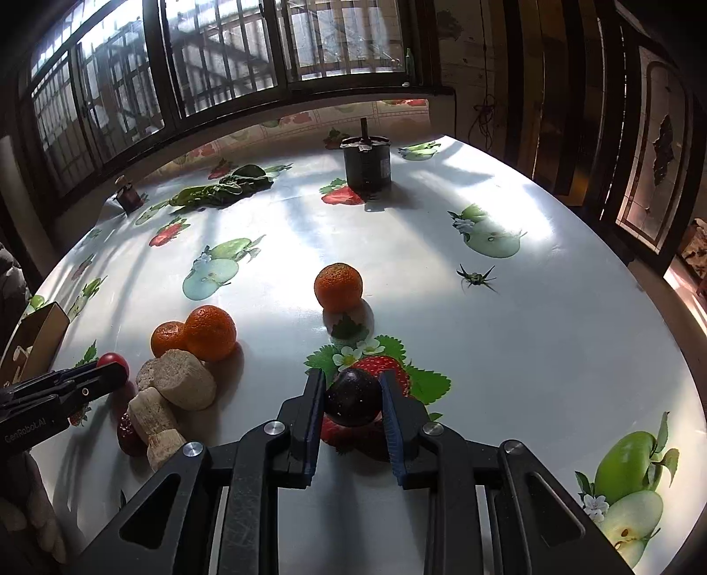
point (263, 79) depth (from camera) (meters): 0.916
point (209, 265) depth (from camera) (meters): 0.242
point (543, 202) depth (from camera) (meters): 0.186
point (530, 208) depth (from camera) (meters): 0.197
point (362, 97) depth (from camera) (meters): 0.918
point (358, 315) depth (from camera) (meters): 0.176
